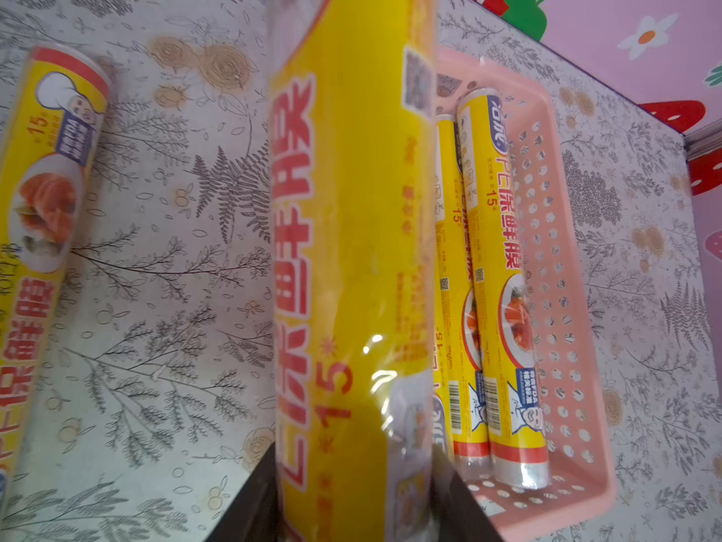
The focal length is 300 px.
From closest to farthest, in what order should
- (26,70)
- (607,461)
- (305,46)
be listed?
(305,46)
(26,70)
(607,461)

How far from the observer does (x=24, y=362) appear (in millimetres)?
164

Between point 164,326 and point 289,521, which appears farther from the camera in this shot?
point 164,326

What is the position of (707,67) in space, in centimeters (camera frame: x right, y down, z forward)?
(52.6, -28.9, 47.0)

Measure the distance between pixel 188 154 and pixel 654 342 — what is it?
0.578m

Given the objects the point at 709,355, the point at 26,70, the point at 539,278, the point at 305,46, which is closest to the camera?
the point at 305,46

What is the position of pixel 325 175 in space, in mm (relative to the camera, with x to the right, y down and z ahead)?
(-7, -16, 57)

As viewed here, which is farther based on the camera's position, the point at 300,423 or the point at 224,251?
the point at 224,251

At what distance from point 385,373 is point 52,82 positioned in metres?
0.271

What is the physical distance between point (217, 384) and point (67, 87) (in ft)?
0.675

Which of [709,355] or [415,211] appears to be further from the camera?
[709,355]

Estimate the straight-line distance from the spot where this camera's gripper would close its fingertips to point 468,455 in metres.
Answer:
0.190

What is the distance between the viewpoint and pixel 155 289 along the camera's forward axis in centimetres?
21.7

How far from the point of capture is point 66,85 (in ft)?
0.639

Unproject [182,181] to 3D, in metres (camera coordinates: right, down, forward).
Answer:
(-0.140, -0.065, 0.238)

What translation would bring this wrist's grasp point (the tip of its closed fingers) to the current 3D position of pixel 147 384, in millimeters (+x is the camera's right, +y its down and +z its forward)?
(-145, 20, 110)

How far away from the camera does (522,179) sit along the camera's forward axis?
0.323 m

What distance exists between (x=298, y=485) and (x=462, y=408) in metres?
0.221

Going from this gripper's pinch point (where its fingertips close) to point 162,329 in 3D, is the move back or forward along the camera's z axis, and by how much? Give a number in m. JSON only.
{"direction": "forward", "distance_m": 0.120}

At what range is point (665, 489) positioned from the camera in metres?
0.353

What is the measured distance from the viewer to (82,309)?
20.0cm

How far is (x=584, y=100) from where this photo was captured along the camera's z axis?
0.459 m

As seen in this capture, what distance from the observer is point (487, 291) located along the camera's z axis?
252 mm

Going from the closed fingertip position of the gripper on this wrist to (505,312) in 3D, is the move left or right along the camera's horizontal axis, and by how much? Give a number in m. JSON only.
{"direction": "right", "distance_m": 0.116}

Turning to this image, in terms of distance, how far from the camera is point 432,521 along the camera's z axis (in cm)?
7.1

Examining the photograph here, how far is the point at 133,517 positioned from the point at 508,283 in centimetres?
30.2

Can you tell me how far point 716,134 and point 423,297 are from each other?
81.4 centimetres
